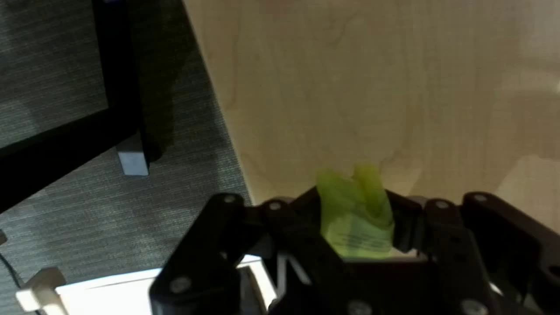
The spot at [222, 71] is 0.0 inches above the table.
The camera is 7.7 inches above the table.
